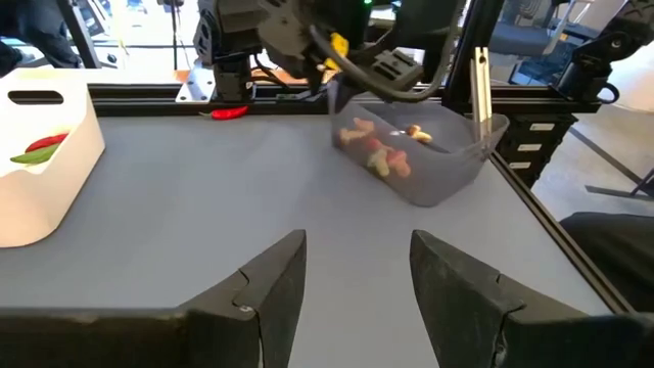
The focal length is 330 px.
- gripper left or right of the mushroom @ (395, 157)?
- left
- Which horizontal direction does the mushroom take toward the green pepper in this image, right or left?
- left
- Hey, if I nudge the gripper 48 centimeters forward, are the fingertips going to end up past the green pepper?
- yes
